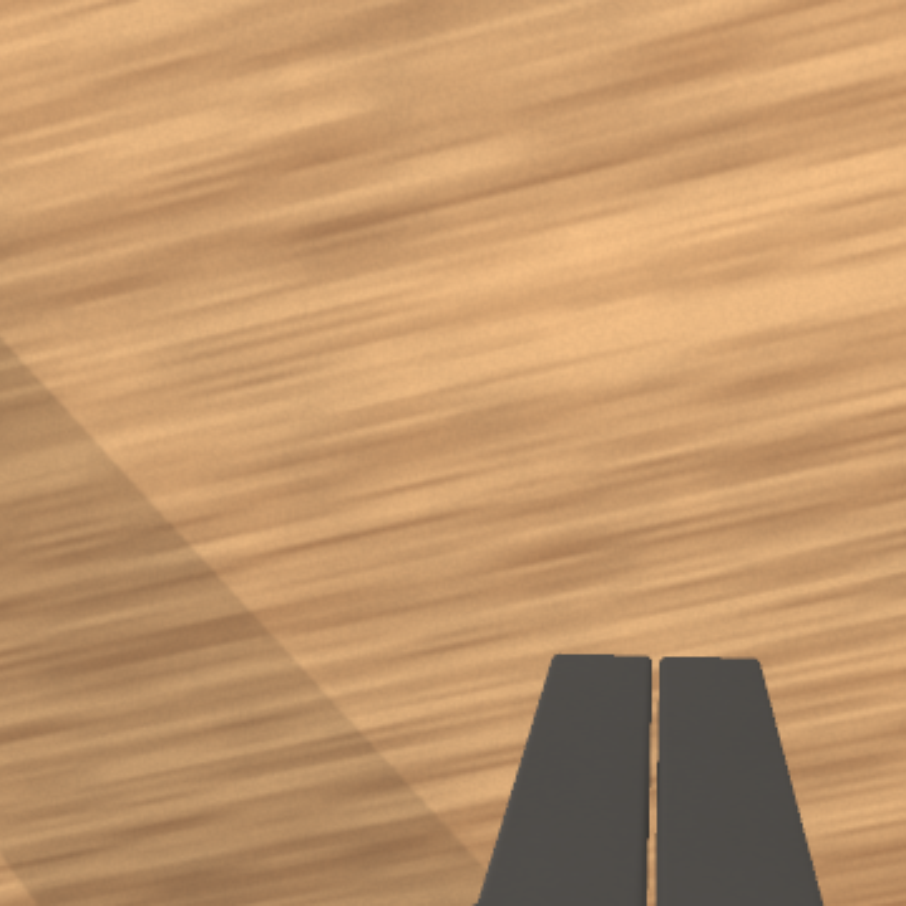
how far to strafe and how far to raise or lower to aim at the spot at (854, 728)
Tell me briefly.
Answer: You'd go 34 mm right and 50 mm down.
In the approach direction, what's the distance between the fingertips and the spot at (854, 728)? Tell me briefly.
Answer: 102 mm along the approach axis.
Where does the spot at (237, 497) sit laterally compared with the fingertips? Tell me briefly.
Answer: Something like 71 mm left.
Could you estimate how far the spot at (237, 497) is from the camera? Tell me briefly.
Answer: I'd estimate 248 mm.
